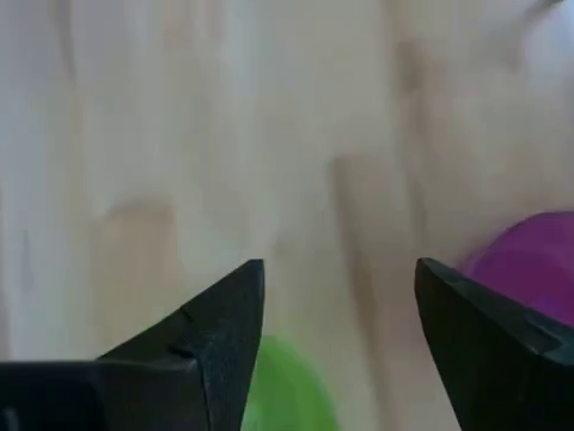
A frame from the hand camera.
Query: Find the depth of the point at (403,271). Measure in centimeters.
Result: 21.1 cm
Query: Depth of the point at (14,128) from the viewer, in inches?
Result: 8.6 in
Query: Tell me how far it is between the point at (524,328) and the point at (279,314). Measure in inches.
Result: 6.0 in
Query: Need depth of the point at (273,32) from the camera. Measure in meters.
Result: 0.227 m
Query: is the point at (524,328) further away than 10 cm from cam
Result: Nope
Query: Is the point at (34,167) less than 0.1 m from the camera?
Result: Nope
